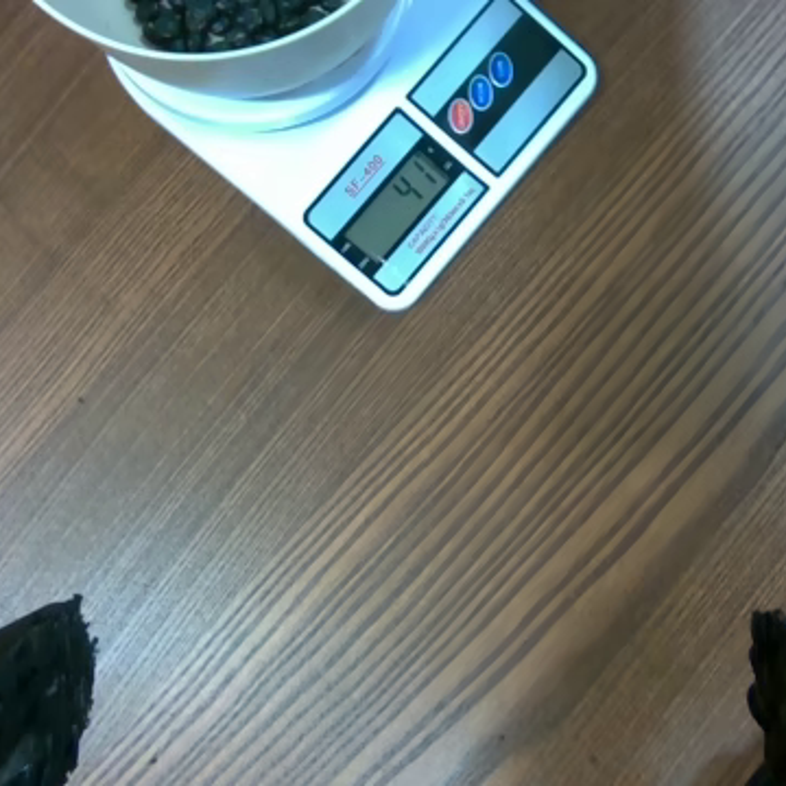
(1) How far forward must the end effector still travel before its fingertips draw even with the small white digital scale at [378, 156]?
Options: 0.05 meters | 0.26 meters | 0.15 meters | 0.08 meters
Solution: 0.26 meters
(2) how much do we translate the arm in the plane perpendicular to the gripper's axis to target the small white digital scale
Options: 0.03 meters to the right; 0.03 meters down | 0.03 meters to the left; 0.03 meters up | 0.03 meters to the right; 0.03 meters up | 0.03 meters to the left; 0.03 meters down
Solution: 0.03 meters to the left; 0.03 meters up
